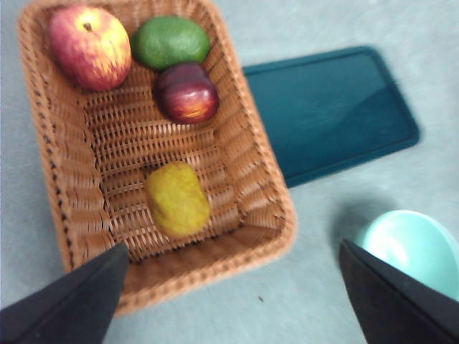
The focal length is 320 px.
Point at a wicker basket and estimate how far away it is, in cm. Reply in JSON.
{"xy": [102, 141], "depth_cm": 33.1}
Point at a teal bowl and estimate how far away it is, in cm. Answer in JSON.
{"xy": [407, 239], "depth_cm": 38.6}
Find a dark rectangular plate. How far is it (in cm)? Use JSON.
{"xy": [335, 114], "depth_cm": 43.0}
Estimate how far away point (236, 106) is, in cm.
33.8
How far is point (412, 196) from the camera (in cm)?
42.5
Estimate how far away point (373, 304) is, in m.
0.097
